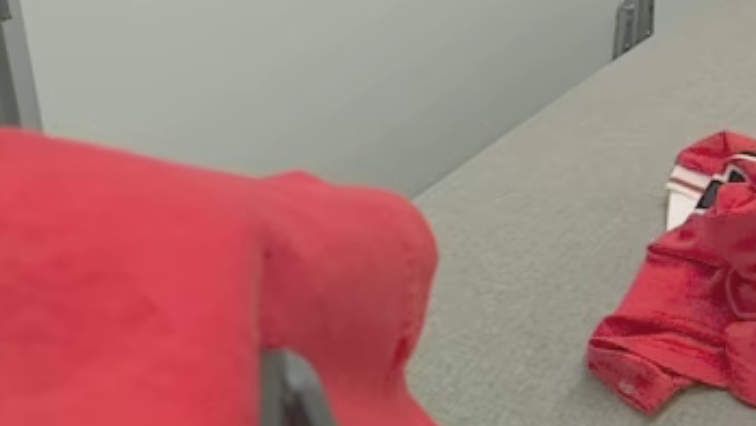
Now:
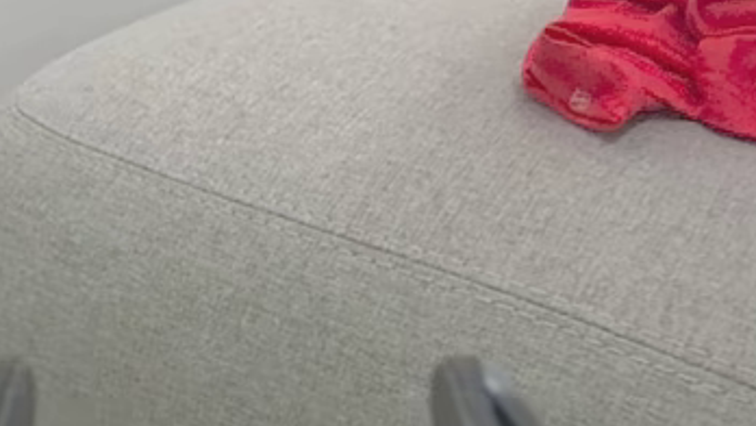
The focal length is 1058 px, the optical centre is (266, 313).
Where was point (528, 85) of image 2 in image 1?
[590, 368]
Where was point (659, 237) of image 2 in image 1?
out of view
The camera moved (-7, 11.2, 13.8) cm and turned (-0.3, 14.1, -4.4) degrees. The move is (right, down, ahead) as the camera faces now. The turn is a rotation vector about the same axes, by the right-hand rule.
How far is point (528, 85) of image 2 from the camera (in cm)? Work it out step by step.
Same point in image 1: (590, 368)
Lens distortion: small
Without the rotation = (590, 368) rotated by (0.3, -14.1, 4.4) degrees = (316, 374)
Disparity in y = 374 - 85 = 289 px
Pixels from centre = 374 - 313 = 61 px
Depth = (focal length · move down - pixels from centre · move ahead) / disparity = (1058 · 11.2 - 61 · 13.8) / 289 = (11849.6 - 841.8) / 289 = 11007.8 / 289 = 38.1 cm
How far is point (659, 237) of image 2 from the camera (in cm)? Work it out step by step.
Same point in image 1: out of view, so can't triangulate
Estimated depth ≈ 32.2 cm
